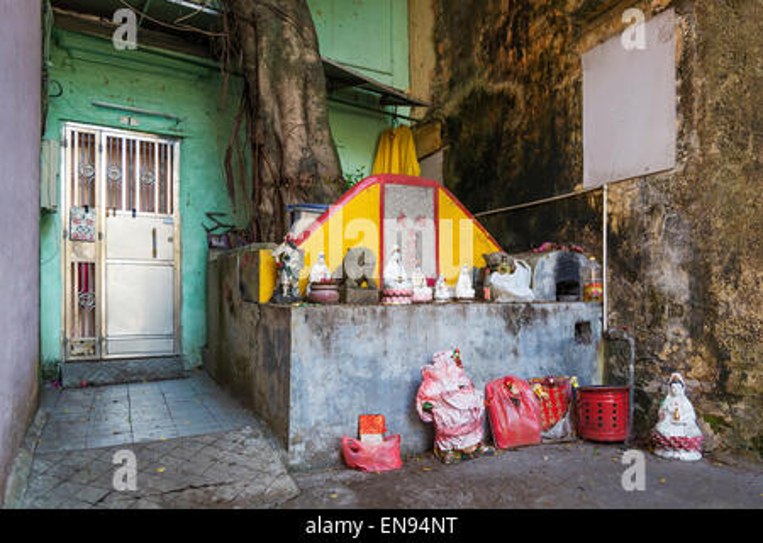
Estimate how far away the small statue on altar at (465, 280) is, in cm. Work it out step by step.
Endpoints: (464, 264), (464, 300)
True size ≈ 37.8 cm
Size in pixels = 300 - 264 = 36 px
Focal length ≈ 470 px
Depth = focal length × true size / size in pixels = 470 × 37.8 / 36 = 493.5 cm
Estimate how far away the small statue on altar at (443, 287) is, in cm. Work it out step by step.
Endpoints: (442, 273), (442, 302)
True size ≈ 30.3 cm
Size in pixels = 302 - 273 = 29 px
Depth = focal length × true size / size in pixels = 470 × 30.3 / 29 = 491.1 cm
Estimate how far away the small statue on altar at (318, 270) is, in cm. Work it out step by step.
Endpoints: (320, 253), (319, 283)
True size ≈ 28.4 cm
Size in pixels = √((320 - 319)² + (283 - 253)²) = 30 px
Depth = focal length × true size / size in pixels = 470 × 28.4 / 30 = 444.9 cm
